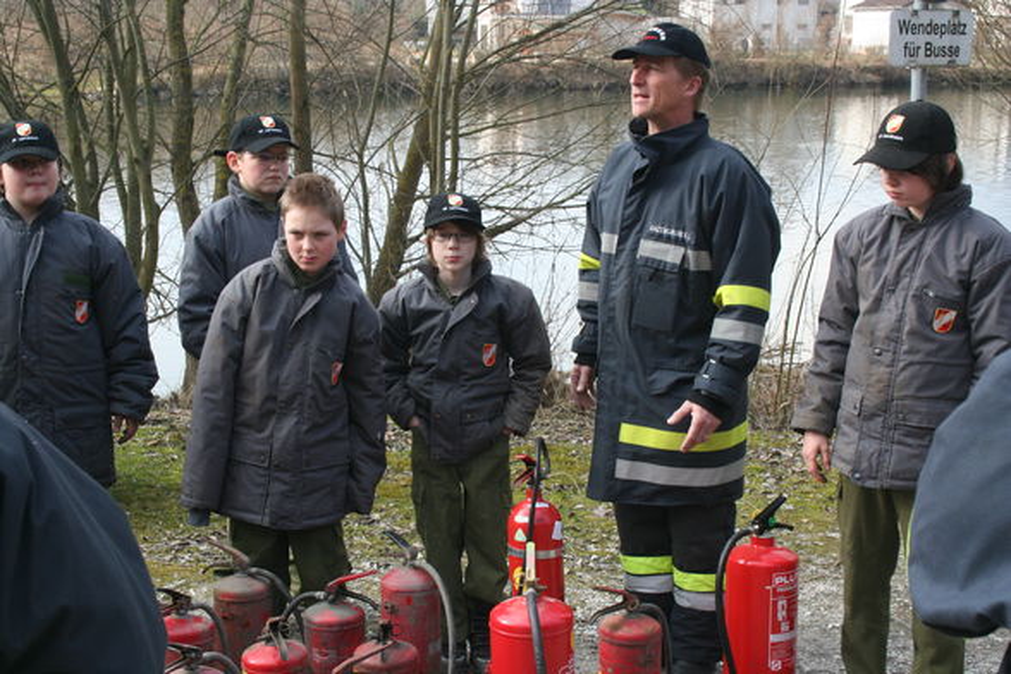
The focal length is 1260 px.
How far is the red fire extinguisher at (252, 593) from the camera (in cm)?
403.9
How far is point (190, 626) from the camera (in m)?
3.727
